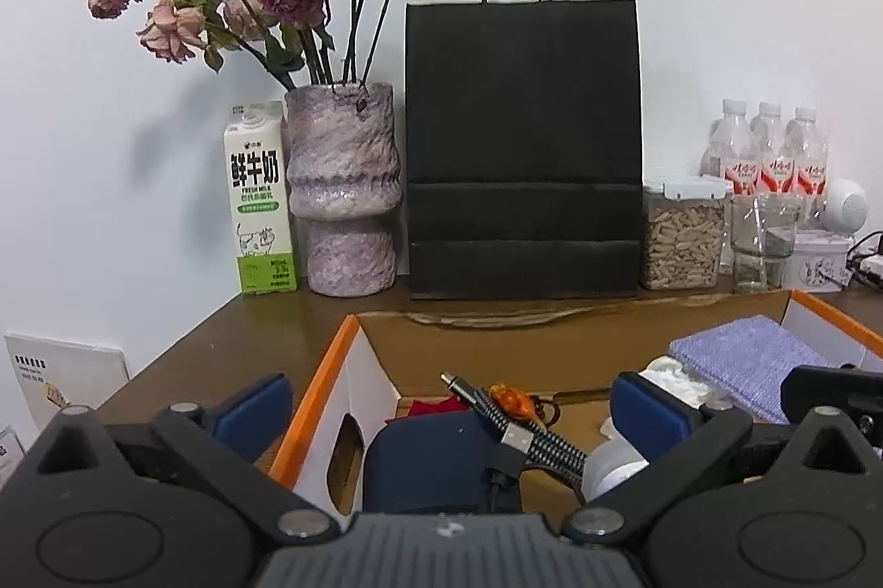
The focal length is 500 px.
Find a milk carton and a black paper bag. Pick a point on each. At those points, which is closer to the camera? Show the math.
Milk carton: at (260, 207), depth: about 57.3 cm
Black paper bag: at (524, 147), depth: about 52.0 cm
Depths: 52.0 < 57.3
Answer: black paper bag
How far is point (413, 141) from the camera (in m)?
0.530
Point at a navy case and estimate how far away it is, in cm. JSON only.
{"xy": [430, 465], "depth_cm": 20.9}
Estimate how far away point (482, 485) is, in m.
0.194
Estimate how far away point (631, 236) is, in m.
0.525
